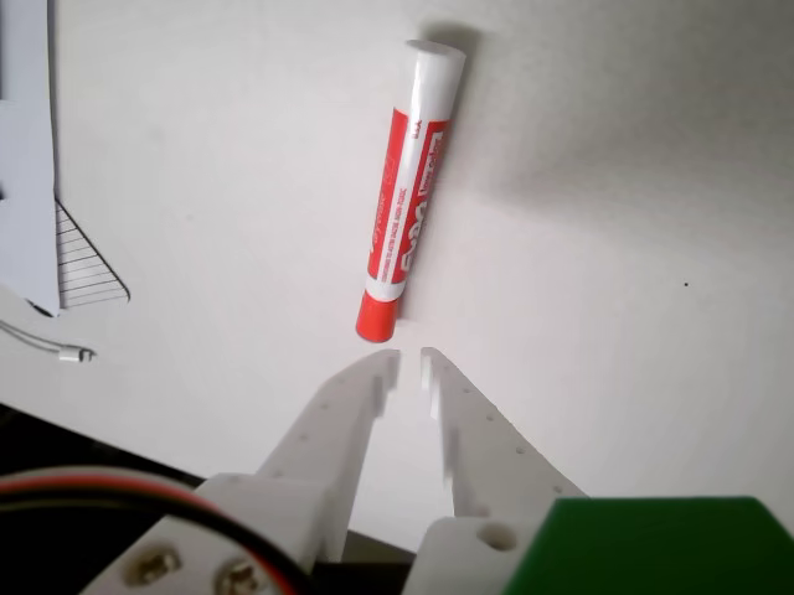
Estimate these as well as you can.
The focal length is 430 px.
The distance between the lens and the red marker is 5 inches.
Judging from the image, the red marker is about 5 inches long.
